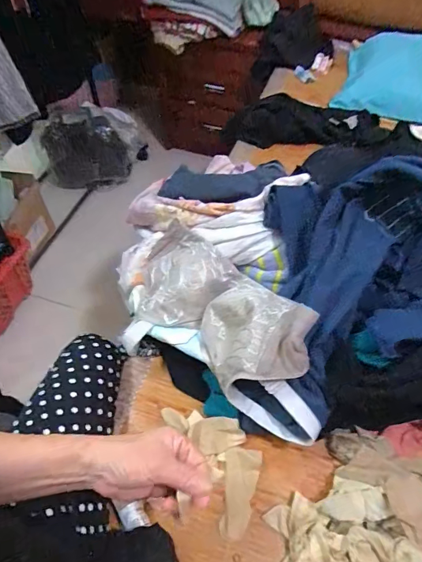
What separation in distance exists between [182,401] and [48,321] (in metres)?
0.80

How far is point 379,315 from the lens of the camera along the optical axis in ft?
1.76

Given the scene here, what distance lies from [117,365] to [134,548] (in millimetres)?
266

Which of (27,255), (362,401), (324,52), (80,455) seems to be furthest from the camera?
(324,52)

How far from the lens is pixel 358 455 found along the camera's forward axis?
1.860ft

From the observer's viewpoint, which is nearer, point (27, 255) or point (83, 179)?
point (27, 255)

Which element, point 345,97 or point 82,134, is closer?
point 345,97

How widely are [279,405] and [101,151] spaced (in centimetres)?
132.9

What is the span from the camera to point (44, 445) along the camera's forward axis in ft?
1.22

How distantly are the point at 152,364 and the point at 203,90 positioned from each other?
130.6 centimetres

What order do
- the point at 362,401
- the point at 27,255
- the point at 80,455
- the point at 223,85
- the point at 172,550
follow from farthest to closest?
1. the point at 223,85
2. the point at 27,255
3. the point at 362,401
4. the point at 172,550
5. the point at 80,455

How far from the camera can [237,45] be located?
4.771 feet

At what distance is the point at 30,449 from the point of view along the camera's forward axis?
369 mm

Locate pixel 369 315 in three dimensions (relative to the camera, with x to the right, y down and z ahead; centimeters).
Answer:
(22.5, 5.2, 54.0)

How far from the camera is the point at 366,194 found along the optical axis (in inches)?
21.53

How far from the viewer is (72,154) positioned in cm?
156.7

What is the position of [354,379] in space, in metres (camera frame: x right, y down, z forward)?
(0.208, 0.145, 0.544)

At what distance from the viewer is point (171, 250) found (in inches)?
26.20

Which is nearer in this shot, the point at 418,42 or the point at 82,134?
the point at 418,42

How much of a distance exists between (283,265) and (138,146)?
114.9 cm

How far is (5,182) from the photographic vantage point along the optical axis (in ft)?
4.39

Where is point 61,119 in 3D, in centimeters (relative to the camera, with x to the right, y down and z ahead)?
(-53.3, -56.9, 148.8)

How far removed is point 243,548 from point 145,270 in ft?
1.47
